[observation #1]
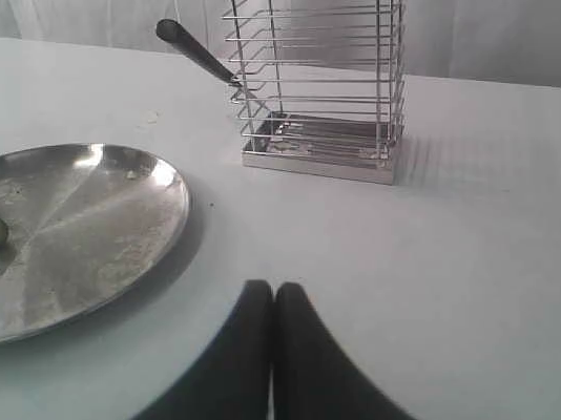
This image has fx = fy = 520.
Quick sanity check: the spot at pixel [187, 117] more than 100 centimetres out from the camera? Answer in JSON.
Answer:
{"result": false}
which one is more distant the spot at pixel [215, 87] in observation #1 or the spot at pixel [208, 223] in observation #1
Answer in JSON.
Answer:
{"result": "spot at pixel [215, 87] in observation #1"}
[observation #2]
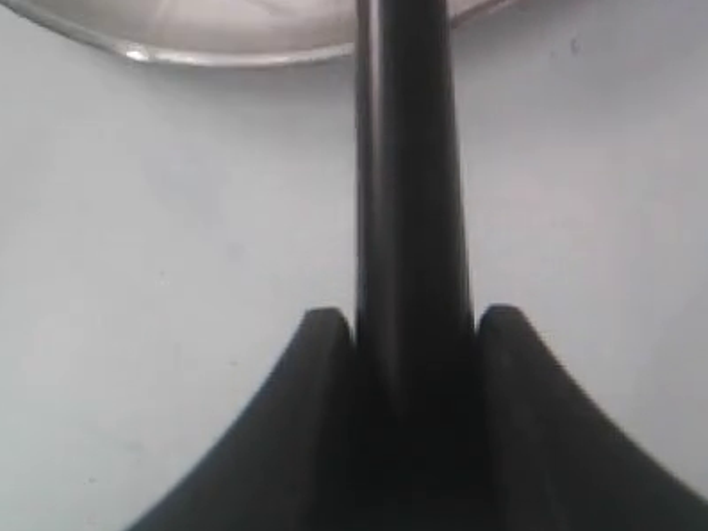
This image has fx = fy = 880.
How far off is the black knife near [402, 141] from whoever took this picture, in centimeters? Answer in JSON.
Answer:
{"result_cm": 12.4}
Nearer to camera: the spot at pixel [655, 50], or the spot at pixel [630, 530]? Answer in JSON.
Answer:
{"result": "spot at pixel [630, 530]"}
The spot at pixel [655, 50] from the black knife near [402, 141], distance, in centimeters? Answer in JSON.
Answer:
{"result_cm": 9.5}
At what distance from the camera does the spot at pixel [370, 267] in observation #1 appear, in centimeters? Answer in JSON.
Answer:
{"result_cm": 37.5}
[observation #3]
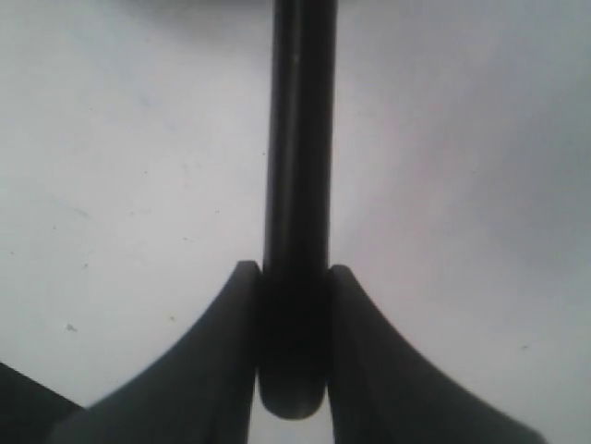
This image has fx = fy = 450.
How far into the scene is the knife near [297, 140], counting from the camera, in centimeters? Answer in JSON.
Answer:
{"result_cm": 10.5}
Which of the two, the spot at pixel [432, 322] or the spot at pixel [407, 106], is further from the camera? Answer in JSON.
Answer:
{"result": "spot at pixel [432, 322]"}
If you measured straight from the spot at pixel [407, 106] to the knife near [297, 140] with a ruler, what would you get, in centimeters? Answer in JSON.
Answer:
{"result_cm": 6.9}
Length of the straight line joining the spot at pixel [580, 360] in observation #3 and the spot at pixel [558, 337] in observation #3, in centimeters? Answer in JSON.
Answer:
{"result_cm": 1.6}
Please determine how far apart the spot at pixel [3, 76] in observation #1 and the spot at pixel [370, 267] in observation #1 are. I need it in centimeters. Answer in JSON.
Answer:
{"result_cm": 68.1}
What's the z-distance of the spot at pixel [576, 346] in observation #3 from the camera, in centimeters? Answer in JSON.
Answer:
{"result_cm": 18.9}
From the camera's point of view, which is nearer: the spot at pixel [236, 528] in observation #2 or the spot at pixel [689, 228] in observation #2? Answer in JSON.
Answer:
{"result": "spot at pixel [236, 528] in observation #2"}
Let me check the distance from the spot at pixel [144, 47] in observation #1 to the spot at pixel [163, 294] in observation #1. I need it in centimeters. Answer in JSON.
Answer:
{"result_cm": 69.7}
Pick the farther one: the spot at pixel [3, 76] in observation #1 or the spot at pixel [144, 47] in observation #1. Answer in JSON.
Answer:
{"result": "spot at pixel [144, 47] in observation #1"}
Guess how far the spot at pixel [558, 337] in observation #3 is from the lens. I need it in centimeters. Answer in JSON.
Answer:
{"result_cm": 18.8}
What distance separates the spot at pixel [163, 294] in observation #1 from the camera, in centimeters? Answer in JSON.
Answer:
{"result_cm": 35.7}
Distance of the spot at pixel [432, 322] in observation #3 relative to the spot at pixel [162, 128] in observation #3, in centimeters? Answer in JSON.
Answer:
{"result_cm": 13.1}
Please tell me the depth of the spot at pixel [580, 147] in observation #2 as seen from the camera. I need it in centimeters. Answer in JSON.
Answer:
{"result_cm": 19.4}
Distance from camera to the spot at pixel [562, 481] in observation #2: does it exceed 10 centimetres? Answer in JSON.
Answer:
{"result": false}
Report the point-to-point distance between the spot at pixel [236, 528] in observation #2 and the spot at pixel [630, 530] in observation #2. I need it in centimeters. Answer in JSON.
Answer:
{"result_cm": 3.1}
